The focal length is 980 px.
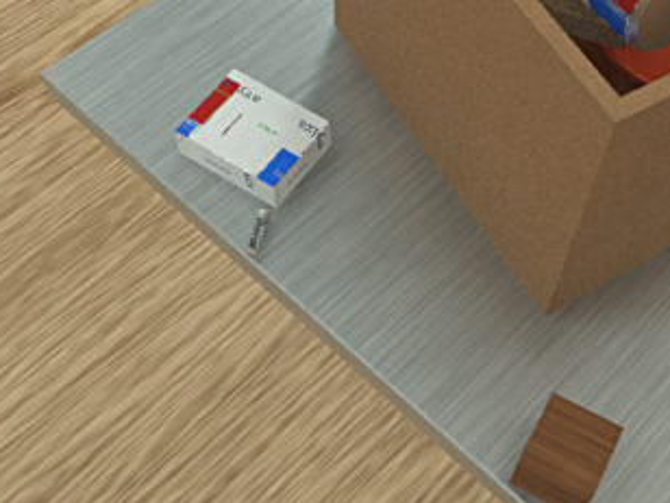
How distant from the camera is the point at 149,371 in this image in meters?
1.461

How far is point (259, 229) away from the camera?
694mm

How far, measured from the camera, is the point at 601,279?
2.185 feet

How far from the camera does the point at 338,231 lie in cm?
70.3
